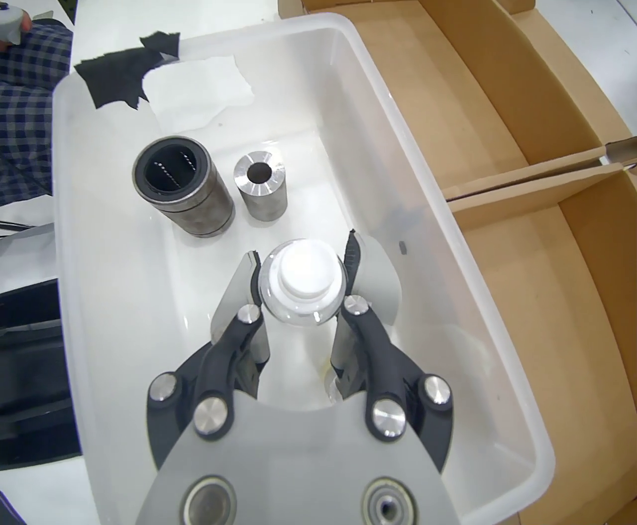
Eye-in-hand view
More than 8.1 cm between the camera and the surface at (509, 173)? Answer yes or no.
Yes.

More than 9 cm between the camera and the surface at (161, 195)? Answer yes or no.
Yes.

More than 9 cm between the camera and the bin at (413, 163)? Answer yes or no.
Yes.

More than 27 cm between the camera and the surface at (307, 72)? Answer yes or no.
No.

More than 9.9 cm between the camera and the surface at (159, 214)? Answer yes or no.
Yes.

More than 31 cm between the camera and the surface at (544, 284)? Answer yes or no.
No.

